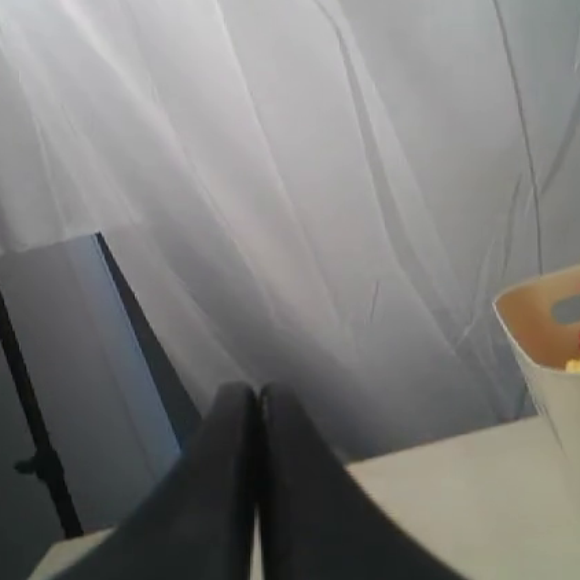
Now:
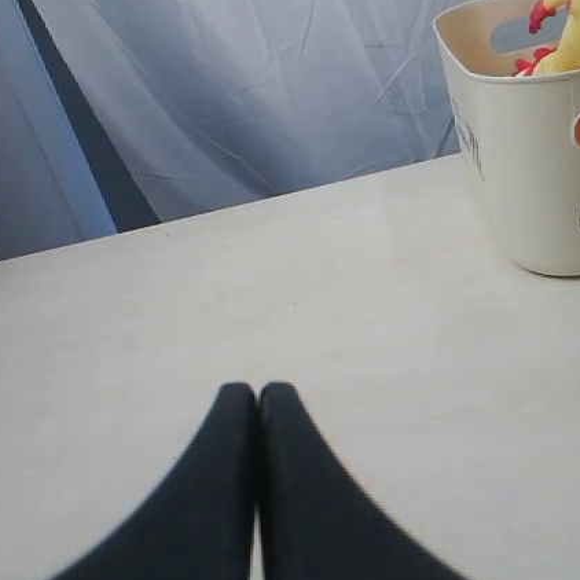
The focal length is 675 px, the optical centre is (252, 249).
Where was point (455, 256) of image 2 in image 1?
[551, 538]
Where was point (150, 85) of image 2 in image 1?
[230, 350]
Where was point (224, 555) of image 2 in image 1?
on the gripper
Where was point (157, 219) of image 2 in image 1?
hidden
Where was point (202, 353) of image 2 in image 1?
out of view
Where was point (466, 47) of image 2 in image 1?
[528, 321]
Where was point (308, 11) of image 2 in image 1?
[374, 284]
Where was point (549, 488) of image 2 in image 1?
out of view
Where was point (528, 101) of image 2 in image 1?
out of view
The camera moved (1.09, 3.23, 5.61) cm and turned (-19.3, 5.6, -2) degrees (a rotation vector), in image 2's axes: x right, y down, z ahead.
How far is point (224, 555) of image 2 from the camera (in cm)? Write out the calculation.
In image 1: it moves with the camera, so can't triangulate
Estimated depth: about 6.7 cm
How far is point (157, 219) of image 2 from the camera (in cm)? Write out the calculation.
In image 1: hidden, so can't triangulate
Estimated depth: about 106.4 cm
